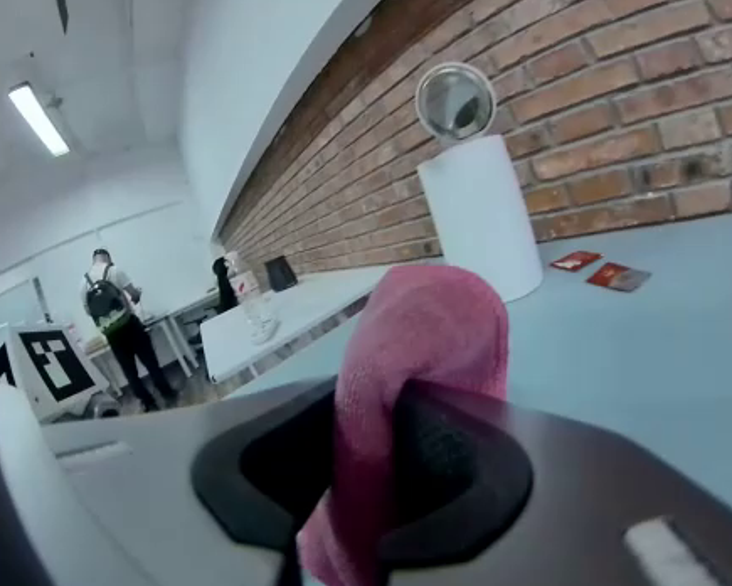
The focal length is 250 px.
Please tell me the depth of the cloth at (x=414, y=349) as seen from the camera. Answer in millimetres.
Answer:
I'd say 93 millimetres.
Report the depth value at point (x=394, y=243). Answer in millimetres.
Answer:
Approximately 783 millimetres.
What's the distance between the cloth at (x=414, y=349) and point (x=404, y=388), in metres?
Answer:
My estimate is 0.015 metres.
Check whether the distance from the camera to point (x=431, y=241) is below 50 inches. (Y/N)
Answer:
Y
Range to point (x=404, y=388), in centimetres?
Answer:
The depth is 9.3 centimetres.
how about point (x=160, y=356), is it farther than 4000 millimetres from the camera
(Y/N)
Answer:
N
